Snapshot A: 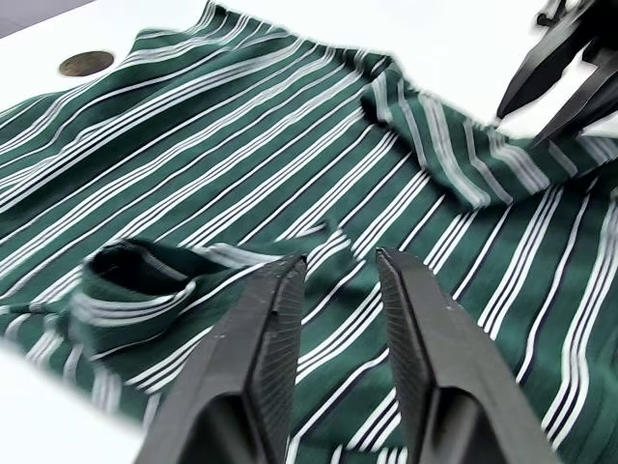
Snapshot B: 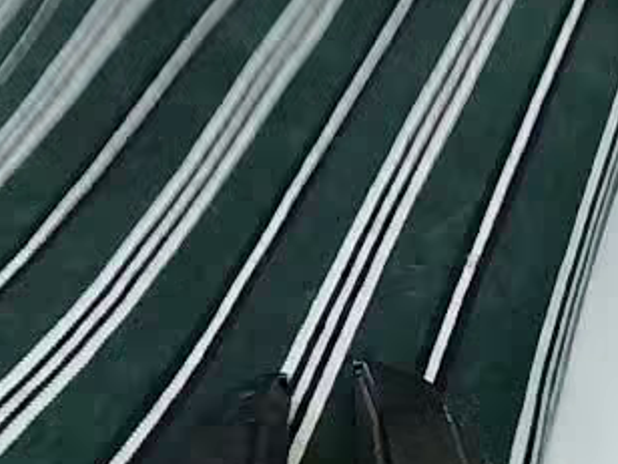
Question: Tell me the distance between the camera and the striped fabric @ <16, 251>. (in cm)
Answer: 13.5 centimeters

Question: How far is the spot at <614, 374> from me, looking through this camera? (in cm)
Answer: 11.9 centimeters

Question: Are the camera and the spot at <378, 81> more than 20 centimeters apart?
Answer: no

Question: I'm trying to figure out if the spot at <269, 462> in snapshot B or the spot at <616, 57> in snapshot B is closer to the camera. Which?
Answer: the spot at <269, 462> in snapshot B

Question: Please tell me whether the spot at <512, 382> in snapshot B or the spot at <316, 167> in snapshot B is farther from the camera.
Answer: the spot at <316, 167> in snapshot B

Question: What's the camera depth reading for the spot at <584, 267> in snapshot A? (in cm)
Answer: 17.9 centimeters

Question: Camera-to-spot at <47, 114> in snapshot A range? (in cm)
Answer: 24.0 centimeters

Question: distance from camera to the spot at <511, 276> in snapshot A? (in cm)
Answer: 18.0 centimeters

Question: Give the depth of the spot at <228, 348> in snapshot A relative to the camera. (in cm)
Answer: 5.9 centimeters

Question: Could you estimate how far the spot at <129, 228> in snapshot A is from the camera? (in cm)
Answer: 19.8 centimeters

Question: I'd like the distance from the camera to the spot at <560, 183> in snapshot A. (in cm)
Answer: 20.6 centimeters

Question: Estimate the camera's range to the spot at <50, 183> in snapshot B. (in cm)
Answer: 14.7 centimeters

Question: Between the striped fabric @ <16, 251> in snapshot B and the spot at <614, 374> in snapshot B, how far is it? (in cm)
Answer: 12.9 centimeters

